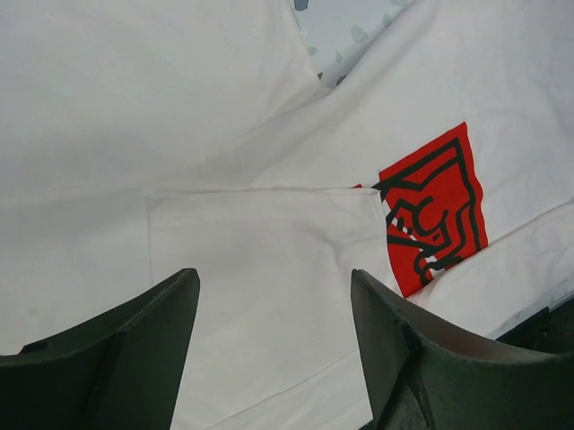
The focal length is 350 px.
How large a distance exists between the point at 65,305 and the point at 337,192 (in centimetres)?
21.1

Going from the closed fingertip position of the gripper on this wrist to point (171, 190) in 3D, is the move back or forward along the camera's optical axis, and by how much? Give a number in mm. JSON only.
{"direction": "forward", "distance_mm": 88}

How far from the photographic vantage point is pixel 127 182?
0.736 feet

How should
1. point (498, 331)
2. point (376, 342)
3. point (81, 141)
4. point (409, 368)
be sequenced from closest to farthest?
point (409, 368)
point (376, 342)
point (81, 141)
point (498, 331)

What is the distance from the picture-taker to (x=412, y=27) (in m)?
0.275

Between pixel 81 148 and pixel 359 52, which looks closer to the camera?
pixel 81 148

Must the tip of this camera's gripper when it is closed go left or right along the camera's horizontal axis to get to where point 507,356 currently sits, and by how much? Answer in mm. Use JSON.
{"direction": "right", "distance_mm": 46}

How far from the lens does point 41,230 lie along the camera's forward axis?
8.35 inches

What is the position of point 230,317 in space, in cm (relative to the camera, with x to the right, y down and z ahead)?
(-4.9, 7.9, 27.8)

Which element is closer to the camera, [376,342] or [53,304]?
[376,342]

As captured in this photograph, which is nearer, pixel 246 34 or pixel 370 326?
pixel 370 326

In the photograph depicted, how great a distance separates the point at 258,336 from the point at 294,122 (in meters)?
0.177

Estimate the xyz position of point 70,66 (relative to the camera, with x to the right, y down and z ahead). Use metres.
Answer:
(-0.127, -0.086, 0.197)

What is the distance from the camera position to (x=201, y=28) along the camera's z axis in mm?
217

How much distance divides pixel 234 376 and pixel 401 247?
0.189 m

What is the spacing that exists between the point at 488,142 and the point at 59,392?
0.380 meters

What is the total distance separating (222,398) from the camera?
0.973 ft

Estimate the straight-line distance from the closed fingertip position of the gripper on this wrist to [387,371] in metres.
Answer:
0.065

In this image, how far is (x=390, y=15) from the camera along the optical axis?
0.871 ft

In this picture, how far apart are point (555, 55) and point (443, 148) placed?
0.529 ft

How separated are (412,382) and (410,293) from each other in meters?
0.293

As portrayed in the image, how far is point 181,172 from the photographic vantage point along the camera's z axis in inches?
9.27

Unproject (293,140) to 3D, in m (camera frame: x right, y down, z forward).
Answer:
(0.001, -0.058, 0.261)

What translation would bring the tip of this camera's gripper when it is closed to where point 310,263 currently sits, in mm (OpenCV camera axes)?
(23, 14, 145)

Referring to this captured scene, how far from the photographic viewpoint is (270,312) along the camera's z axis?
29.1 centimetres

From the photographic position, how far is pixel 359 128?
28.0cm

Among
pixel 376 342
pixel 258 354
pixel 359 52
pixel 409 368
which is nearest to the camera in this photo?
pixel 409 368
